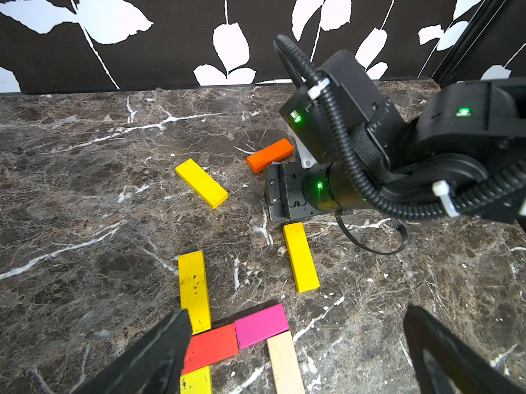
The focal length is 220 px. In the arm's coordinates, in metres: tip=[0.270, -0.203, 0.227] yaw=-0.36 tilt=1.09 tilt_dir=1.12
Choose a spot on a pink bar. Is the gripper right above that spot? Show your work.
Pink bar: pixel (261, 323)
Going straight down, the gripper lands at: (262, 342)
Offset right in the picture ~ -0.004 m
Offset up in the picture ~ 0.018 m
Picture right, in the arm's axes = (cos(yaw), sin(yaw)) = (cos(-0.36), sin(-0.36)) = (0.936, -0.352)
Picture up, in the arm's axes = (-sin(yaw), cos(yaw)) = (0.352, 0.936)
Move = offset right * picture right + offset up * picture up = -0.004 * (0.936, -0.352) + 0.018 * (0.352, 0.936) = (0.003, 0.018) m
New position = tip + move = (0.270, -0.203) + (0.003, 0.018) = (0.273, -0.185) m
Distance to move = sqrt(0.003**2 + 0.018**2) = 0.018 m
Lined up (within 0.02 m)? 0.018 < 0.02, so yes
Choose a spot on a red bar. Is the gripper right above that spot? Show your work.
Red bar: pixel (211, 346)
Going straight down, the gripper lands at: (262, 342)
Offset right in the picture ~ -0.056 m
Offset up in the picture ~ -0.004 m
Picture right, in the arm's axes = (cos(yaw), sin(yaw)) = (cos(-0.36), sin(-0.36)) = (0.936, -0.352)
Picture up, in the arm's axes = (-sin(yaw), cos(yaw)) = (0.352, 0.936)
Move = offset right * picture right + offset up * picture up = -0.056 * (0.936, -0.352) + (-0.004) * (0.352, 0.936) = (-0.054, 0.016) m
New position = tip + move = (0.270, -0.203) + (-0.054, 0.016) = (0.216, -0.187) m
Distance to move = sqrt((-0.054)**2 + 0.016**2) = 0.056 m
Lined up (within 0.02 m)? 0.056 >= 0.02, so no
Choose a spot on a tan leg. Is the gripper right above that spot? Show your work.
Tan leg: pixel (284, 361)
Going straight down, the gripper lands at: (262, 342)
Offset right in the picture ~ 0.025 m
Offset up in the picture ~ -0.016 m
Picture right, in the arm's axes = (cos(yaw), sin(yaw)) = (cos(-0.36), sin(-0.36)) = (0.936, -0.352)
Picture up, in the arm's axes = (-sin(yaw), cos(yaw)) = (0.352, 0.936)
Move = offset right * picture right + offset up * picture up = 0.025 * (0.936, -0.352) + (-0.016) * (0.352, 0.936) = (0.018, -0.024) m
New position = tip + move = (0.270, -0.203) + (0.018, -0.024) = (0.288, -0.227) m
Distance to move = sqrt(0.018**2 + (-0.024)**2) = 0.030 m
Lined up (within 0.02 m)? 0.030 >= 0.02, so no
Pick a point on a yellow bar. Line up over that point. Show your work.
Yellow bar: pixel (194, 290)
Going straight down, the gripper lands at: (262, 342)
Offset right in the picture ~ -0.087 m
Offset up in the picture ~ 0.050 m
Picture right, in the arm's axes = (cos(yaw), sin(yaw)) = (cos(-0.36), sin(-0.36)) = (0.936, -0.352)
Picture up, in the arm's axes = (-sin(yaw), cos(yaw)) = (0.352, 0.936)
Move = offset right * picture right + offset up * picture up = -0.087 * (0.936, -0.352) + 0.050 * (0.352, 0.936) = (-0.064, 0.077) m
New position = tip + move = (0.270, -0.203) + (-0.064, 0.077) = (0.206, -0.126) m
Distance to move = sqrt((-0.064)**2 + 0.077**2) = 0.100 m
Lined up to begin with (within 0.02 m)? 0.100 >= 0.02, so no
